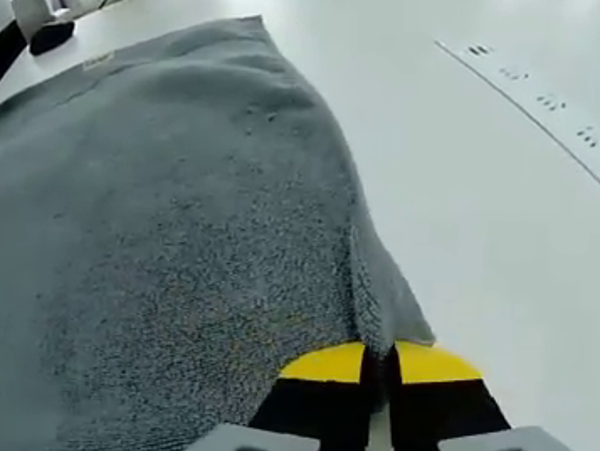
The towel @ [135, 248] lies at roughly 15.9 centimetres from the camera.
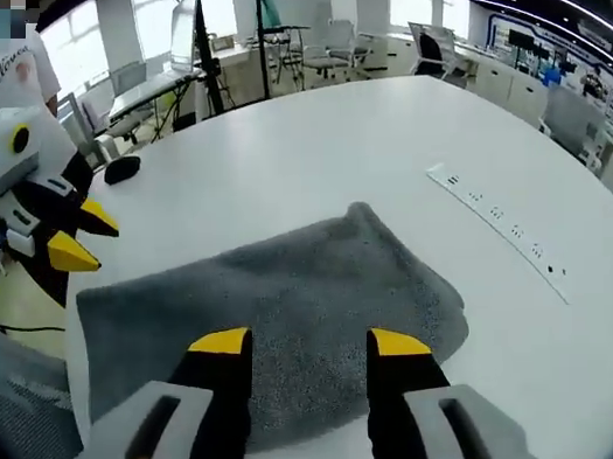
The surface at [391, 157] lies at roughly 36.4 centimetres from the camera.
